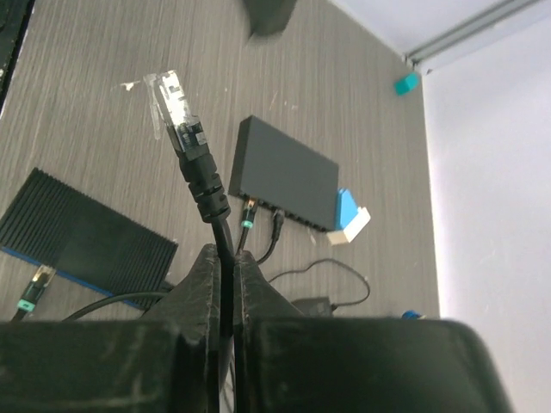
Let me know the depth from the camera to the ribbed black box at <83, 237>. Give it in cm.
That's 28.9 centimetres.

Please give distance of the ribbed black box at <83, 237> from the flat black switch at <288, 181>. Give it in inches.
approx 9.9 inches

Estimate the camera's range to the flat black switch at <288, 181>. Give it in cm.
The flat black switch at <288, 181> sits about 46.4 centimetres away.

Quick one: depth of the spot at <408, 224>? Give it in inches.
Approximately 26.7 inches.

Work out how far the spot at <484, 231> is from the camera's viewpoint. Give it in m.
That's 0.697 metres.

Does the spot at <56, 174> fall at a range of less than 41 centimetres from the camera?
yes

